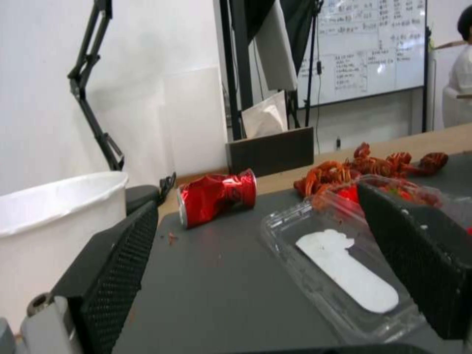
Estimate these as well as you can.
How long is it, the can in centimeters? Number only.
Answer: 13.8
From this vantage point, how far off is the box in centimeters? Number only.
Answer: 25.3
